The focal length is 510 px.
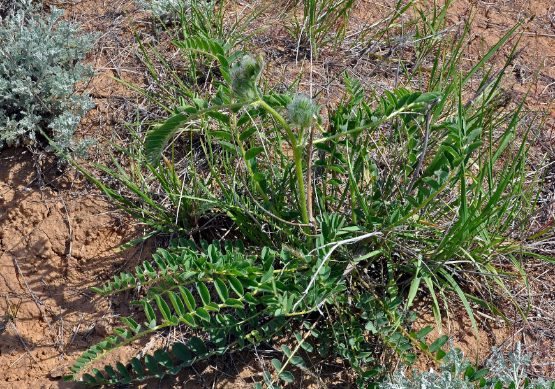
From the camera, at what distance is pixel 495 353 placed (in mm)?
1722

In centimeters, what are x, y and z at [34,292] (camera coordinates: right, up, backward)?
(-97, -39, -208)

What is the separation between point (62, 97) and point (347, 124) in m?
1.41

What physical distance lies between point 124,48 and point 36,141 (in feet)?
2.39

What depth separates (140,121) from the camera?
98.3 inches

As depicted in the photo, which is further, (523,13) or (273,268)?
(523,13)

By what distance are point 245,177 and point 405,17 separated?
5.24 feet

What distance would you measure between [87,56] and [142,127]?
0.62m

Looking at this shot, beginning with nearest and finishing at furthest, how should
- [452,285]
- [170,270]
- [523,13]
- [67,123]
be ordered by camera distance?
1. [170,270]
2. [452,285]
3. [67,123]
4. [523,13]

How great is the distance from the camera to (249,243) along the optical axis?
2.10m

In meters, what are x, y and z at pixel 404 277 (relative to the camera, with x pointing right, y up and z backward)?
(0.50, -0.33, -2.00)

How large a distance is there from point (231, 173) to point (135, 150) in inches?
20.3

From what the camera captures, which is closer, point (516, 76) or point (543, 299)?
point (543, 299)

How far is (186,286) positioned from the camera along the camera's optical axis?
1.96m

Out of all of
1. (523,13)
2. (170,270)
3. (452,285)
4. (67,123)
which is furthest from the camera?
(523,13)

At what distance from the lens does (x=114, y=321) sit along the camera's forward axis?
1993 millimetres

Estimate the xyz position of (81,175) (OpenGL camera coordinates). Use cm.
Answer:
(-89, 8, -238)

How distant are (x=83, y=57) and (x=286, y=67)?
1.03 metres

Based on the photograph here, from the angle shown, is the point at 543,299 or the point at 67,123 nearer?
the point at 543,299

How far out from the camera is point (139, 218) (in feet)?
6.84

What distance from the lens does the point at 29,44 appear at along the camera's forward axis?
2.45 metres

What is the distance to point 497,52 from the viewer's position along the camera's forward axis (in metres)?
2.81

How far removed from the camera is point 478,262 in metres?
1.89
